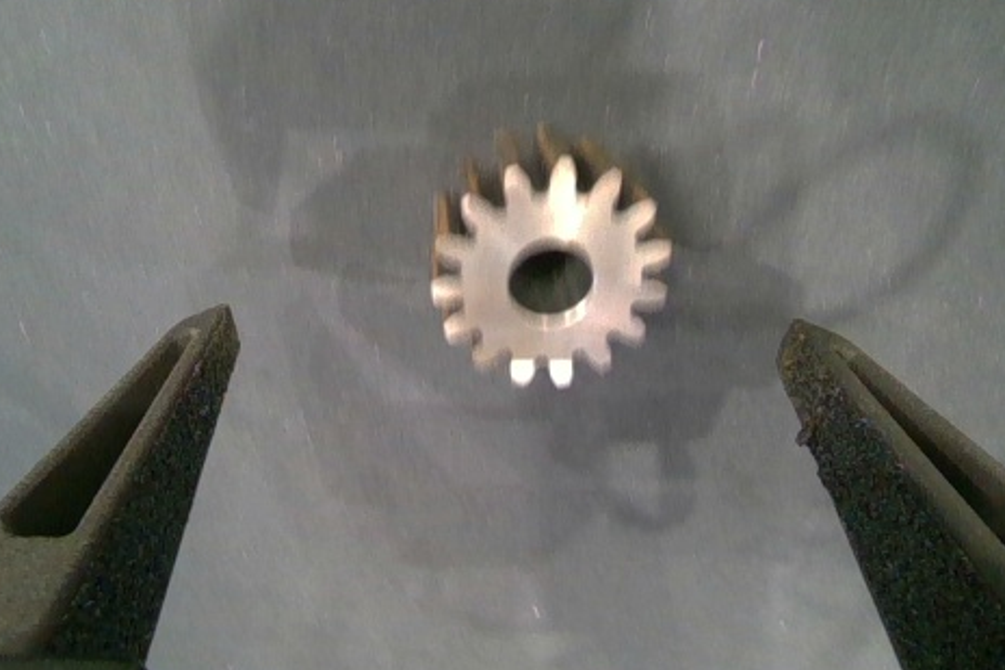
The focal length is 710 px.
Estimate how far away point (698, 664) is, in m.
0.224
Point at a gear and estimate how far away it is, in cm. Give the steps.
Position in the image: (553, 241)
Edge pixels: (473, 345), (623, 183)
Size in the image = √((623 - 473)² + (345 - 183)²) = 221 px
Physical size ≈ 3.9 cm
Distance from the camera = focal length × physical size / size in the image = 710 × 3.9 / 221 = 12.5 cm
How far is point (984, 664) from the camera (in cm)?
7.4
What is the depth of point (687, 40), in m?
0.127
